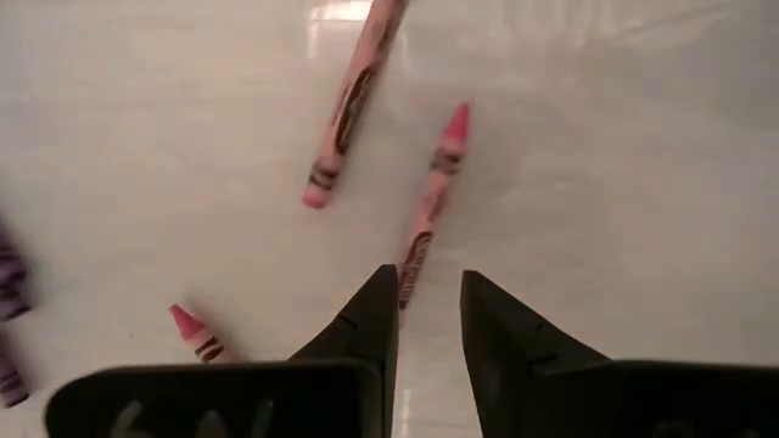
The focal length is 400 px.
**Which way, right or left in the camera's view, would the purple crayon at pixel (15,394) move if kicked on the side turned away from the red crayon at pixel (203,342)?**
Right.

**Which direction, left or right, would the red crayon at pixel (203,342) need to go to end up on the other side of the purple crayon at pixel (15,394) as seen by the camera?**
Left.

